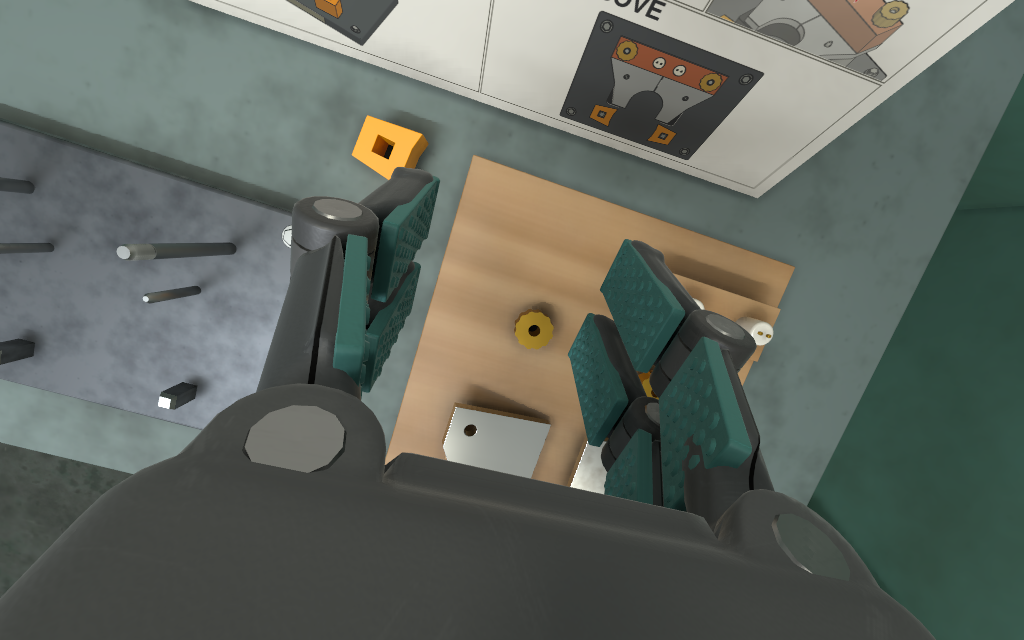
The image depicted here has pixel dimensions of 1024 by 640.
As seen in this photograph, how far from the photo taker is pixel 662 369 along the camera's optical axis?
0.101 m

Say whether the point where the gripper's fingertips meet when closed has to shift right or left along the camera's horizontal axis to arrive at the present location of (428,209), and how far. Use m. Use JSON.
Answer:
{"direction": "left", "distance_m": 0.024}

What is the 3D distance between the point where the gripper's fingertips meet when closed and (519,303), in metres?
0.174

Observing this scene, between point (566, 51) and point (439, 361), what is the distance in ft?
0.711

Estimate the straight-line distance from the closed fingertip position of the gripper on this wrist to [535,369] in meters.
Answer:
0.191

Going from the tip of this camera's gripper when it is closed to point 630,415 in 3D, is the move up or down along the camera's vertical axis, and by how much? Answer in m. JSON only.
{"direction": "down", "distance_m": 0.033}

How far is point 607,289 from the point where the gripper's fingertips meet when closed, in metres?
0.034

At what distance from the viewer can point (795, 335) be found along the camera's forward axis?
32.2 cm

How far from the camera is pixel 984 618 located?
57.7 cm

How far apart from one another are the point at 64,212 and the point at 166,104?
0.094 m

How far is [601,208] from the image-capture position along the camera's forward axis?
29.3 centimetres

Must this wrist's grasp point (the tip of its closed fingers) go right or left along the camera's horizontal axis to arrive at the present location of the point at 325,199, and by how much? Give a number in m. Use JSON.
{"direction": "left", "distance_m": 0.037}

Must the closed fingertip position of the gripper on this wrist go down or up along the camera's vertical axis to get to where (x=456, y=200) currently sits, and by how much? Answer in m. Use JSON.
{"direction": "up", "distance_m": 0.078}

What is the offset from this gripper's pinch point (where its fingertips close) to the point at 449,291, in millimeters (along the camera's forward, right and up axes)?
(170, -46, 14)

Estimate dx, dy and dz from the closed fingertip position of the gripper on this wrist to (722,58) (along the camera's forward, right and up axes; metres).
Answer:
(0.083, 0.110, 0.129)

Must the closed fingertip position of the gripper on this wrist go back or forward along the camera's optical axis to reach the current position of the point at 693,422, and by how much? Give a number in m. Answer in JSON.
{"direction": "back", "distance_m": 0.055}

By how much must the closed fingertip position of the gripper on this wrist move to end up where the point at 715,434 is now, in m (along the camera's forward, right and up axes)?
(-0.064, 0.033, -0.025)

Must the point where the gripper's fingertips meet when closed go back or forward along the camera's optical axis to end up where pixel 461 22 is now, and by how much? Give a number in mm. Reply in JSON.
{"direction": "forward", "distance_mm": 97}

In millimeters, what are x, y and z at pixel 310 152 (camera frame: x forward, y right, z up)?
(278, -138, 115)

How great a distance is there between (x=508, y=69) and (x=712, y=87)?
11.8 cm
